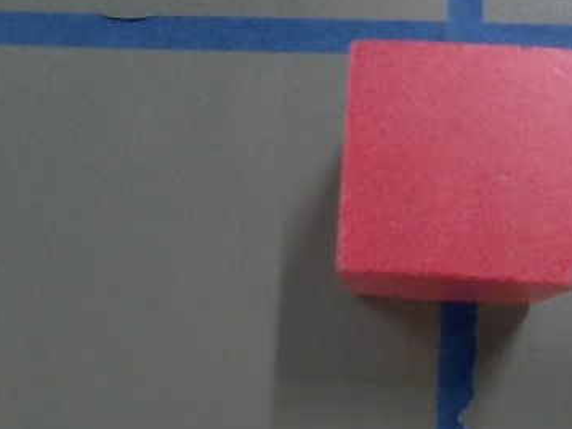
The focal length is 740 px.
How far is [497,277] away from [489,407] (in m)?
0.06

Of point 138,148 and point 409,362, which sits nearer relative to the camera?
point 409,362

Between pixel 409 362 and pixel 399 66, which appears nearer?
pixel 399 66

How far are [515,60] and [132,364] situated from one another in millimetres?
125

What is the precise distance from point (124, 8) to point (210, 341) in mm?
98

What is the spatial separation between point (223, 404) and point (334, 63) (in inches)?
3.87

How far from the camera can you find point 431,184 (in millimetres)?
148

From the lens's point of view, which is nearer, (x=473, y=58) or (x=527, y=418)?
(x=473, y=58)

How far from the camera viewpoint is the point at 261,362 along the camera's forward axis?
0.20 m

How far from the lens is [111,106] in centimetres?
21.7

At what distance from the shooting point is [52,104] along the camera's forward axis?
0.719 feet

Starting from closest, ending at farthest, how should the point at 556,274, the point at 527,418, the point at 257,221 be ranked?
the point at 556,274
the point at 527,418
the point at 257,221

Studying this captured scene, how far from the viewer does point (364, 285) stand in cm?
16.9

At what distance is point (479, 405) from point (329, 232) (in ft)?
0.20

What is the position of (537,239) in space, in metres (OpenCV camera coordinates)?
(0.050, 0.005, 0.143)

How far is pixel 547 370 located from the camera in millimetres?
185

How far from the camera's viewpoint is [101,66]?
219 millimetres

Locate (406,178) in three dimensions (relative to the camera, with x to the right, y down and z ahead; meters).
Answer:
(0.024, -0.007, 0.149)

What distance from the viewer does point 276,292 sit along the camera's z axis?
0.20m

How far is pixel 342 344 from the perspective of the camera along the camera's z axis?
19.4 cm

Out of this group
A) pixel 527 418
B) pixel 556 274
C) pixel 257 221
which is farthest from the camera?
pixel 257 221

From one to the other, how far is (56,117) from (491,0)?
0.13m

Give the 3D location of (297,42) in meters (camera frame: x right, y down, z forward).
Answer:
(0.003, -0.048, 0.213)
